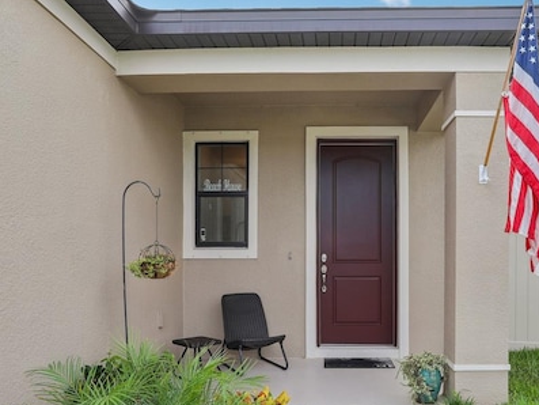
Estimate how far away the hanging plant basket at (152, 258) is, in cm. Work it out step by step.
Opposite edges: (128, 264), (176, 264)
True size ≈ 36.6 cm
Size in pixels = 176 - 128 = 48 px
Focal length ≈ 450 px
Depth = focal length * true size / size in pixels = 450 * 36.6 / 48 = 343.1 cm
